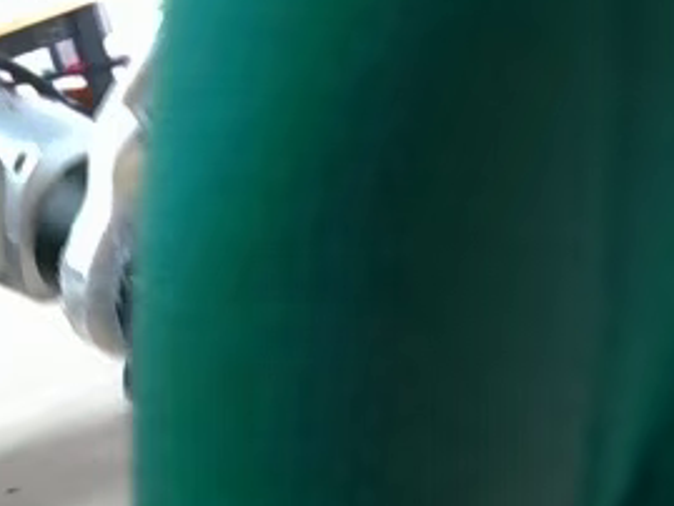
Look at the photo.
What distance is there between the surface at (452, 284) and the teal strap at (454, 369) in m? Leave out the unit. 0.005
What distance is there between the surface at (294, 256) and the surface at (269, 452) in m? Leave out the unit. 0.011
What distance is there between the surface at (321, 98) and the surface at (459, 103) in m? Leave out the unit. 0.008
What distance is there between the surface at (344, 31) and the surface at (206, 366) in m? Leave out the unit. 0.020
